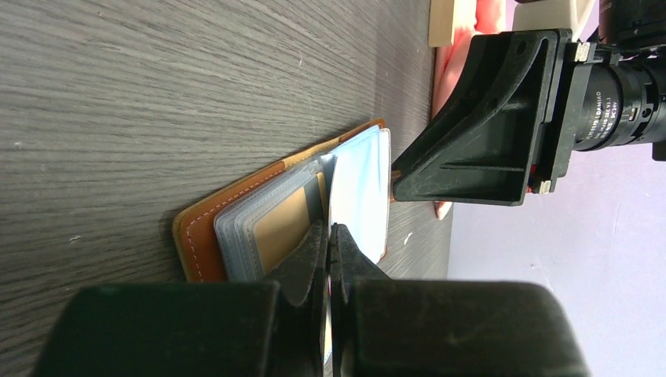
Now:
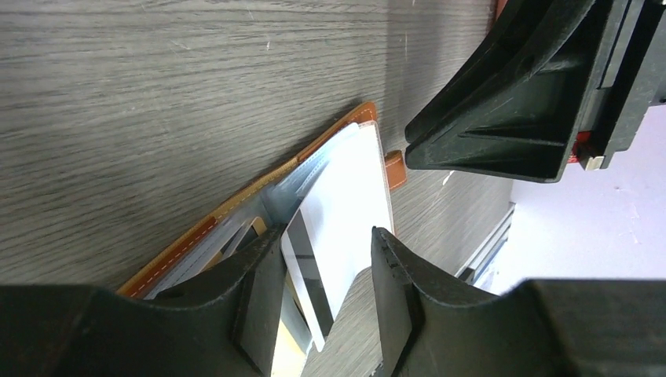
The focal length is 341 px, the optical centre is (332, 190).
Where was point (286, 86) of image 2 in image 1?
[308, 101]
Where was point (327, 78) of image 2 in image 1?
[334, 108]
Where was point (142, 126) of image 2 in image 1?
[207, 87]
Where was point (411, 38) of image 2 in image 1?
[385, 101]
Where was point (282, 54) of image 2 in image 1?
[308, 73]
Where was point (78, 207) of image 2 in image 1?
[140, 143]
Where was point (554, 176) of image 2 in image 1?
[518, 199]
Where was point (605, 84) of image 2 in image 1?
[546, 119]
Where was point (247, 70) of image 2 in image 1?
[285, 74]
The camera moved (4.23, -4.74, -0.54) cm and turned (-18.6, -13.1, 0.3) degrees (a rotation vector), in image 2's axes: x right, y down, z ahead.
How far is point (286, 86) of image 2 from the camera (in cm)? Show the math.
Same point in image 1: (308, 101)
Lens distortion: small
Corrected for the turn = (308, 101) rotated by (18.6, 13.1, -0.3) degrees = (389, -36)
Parallax in y = -36 − 86 = -122 px
Pixels from centre = -36 − 190 = -226 px
Depth = (focal length × move down − pixels from centre × move ahead) / parallax = (341 × (-4.74) − (-226) × (-0.54)) / (-122) = (-1616.34 − 122.04) / (-122) = -1738.38 / (-122) = 14.2 cm
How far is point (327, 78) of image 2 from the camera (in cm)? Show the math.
Same point in image 1: (334, 108)
Lens distortion: small
Corrected for the turn = (334, 108) rotated by (18.6, 13.1, -0.3) degrees = (420, -30)
Parallax in y = -30 − 78 = -108 px
Pixels from centre = -30 − 190 = -220 px
Depth = (focal length × move down − pixels from centre × move ahead) / parallax = (341 × (-4.74) − (-220) × (-0.54)) / (-108) = (-1616.34 − 118.8) / (-108) = -1735.14 / (-108) = 16.1 cm
